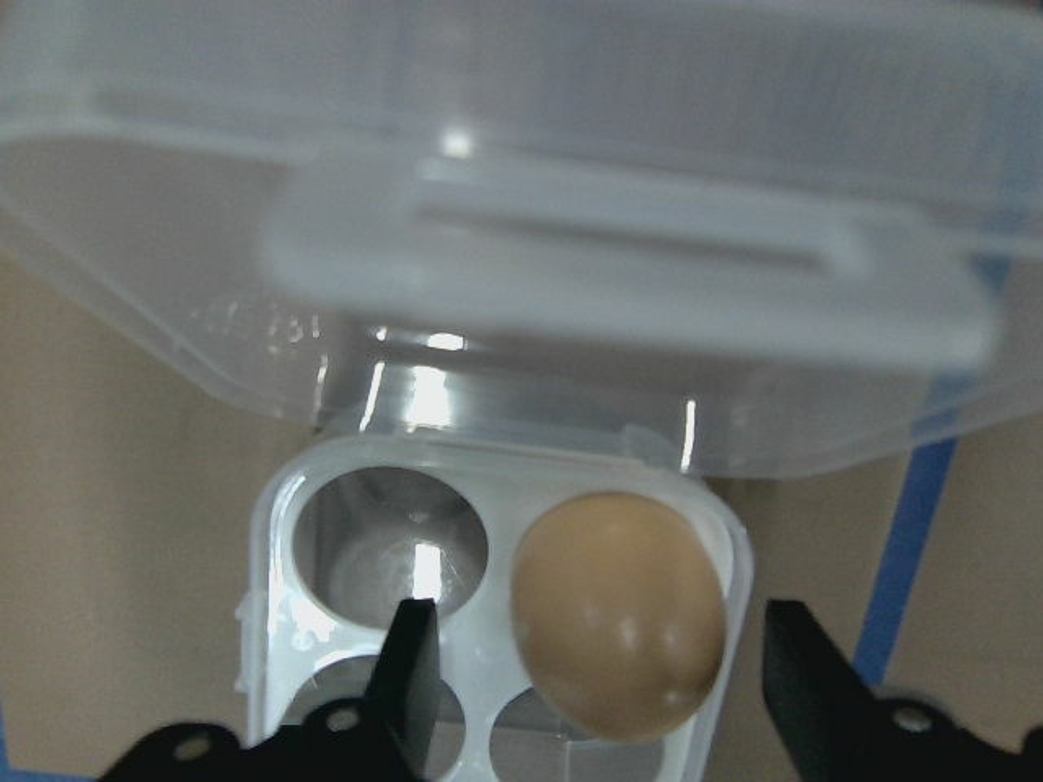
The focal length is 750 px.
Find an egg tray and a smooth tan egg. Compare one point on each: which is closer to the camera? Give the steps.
Egg tray: pixel (295, 636), depth ~ 16.7 cm
Smooth tan egg: pixel (616, 603), depth ~ 13.3 cm
Compare the depths: 13.3 < 16.7
Closer to the camera: smooth tan egg
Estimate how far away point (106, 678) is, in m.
0.202
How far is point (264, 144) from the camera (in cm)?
16.0
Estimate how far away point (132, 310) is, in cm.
17.1
